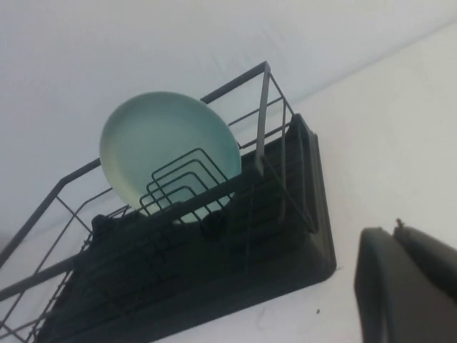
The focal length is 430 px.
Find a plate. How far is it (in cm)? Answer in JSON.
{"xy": [156, 128], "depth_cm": 55.5}
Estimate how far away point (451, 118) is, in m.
0.467
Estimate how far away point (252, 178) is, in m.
0.368
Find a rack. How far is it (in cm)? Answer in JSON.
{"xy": [161, 267], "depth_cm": 50.8}
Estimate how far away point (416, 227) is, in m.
0.374
